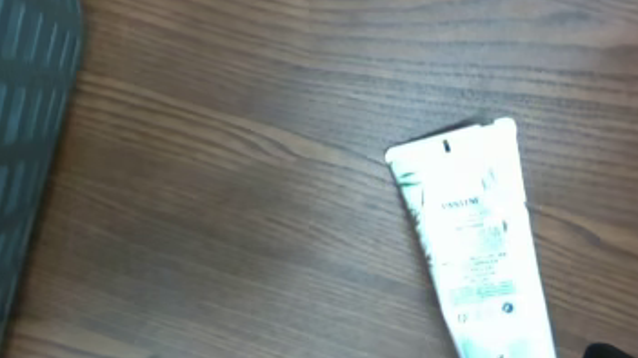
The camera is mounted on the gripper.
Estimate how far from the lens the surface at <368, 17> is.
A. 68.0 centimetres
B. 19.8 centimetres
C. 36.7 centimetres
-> C
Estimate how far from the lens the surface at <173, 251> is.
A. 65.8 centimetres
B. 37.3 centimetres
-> B
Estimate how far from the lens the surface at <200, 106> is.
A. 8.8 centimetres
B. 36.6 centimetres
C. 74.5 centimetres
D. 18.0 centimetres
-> B
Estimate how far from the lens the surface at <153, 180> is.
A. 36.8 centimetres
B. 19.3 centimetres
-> A
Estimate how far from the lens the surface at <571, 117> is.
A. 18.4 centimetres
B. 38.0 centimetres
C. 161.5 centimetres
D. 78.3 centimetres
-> B
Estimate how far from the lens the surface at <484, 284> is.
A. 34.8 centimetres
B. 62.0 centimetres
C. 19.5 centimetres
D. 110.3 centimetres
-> A
